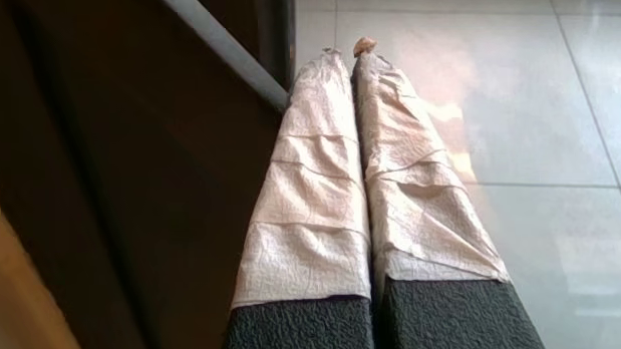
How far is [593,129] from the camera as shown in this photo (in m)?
1.590

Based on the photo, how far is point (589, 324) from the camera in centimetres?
124.7

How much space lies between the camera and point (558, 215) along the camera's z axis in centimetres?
141.4

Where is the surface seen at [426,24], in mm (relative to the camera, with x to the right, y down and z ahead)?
(334, -433, 1855)

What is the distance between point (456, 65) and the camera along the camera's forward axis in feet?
5.725

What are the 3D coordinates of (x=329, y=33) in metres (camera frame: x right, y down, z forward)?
(0.053, -0.398, 1.812)

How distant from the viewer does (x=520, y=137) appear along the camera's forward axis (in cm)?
157.0

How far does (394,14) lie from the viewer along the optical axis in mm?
1893

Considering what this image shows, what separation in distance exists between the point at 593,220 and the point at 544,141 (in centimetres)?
23.5

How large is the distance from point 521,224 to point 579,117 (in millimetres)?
398

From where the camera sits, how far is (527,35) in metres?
1.823

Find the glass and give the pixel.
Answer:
[601, 91]

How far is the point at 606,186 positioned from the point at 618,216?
0.276ft

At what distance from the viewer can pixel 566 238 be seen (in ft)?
4.508
